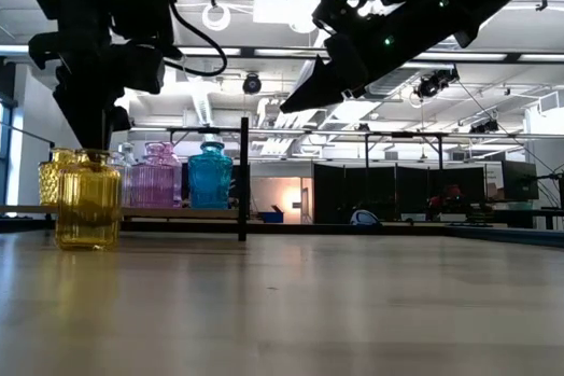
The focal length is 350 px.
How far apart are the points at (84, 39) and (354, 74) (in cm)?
24.6
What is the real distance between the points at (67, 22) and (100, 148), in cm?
14.7
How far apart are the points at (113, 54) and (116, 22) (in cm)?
6.0
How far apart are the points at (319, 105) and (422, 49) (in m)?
0.12
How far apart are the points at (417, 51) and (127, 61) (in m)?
0.31
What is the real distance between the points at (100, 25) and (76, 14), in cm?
2.5
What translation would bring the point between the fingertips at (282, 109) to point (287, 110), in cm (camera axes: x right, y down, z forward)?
0.6, 0.3, -0.7
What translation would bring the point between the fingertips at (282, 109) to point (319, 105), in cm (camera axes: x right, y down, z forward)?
3.9, 0.1, -2.9
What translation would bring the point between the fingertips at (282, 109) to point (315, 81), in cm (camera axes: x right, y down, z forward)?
3.5, -2.6, -3.1
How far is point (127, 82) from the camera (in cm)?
41.0
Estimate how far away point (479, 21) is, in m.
0.36
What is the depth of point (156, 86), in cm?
40.9
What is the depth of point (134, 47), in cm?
38.5
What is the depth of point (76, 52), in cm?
30.5
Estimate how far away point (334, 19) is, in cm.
38.5
